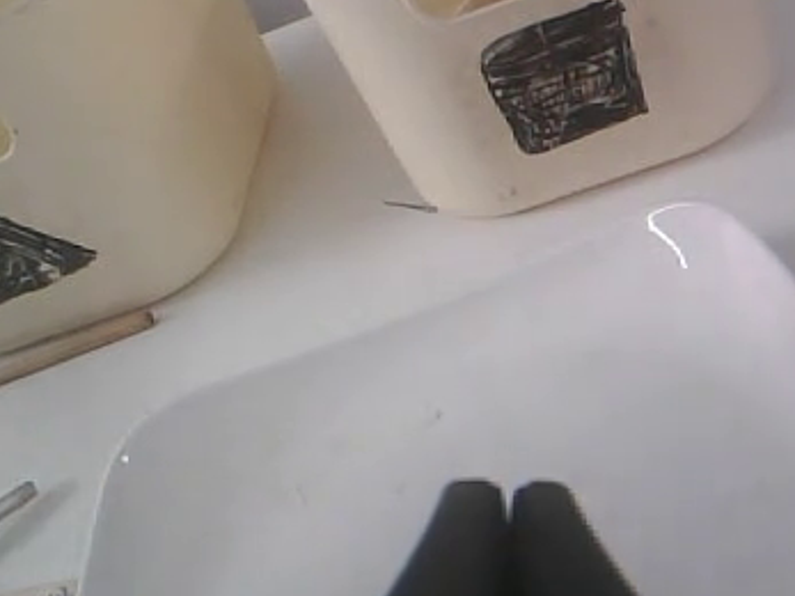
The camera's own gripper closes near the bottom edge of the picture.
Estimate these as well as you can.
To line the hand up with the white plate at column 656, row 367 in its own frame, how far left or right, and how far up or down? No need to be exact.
Right 5 cm / down 9 cm.
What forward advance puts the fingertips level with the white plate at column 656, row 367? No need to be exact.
23 cm.
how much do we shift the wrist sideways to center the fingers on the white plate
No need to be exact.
Right 5 cm.
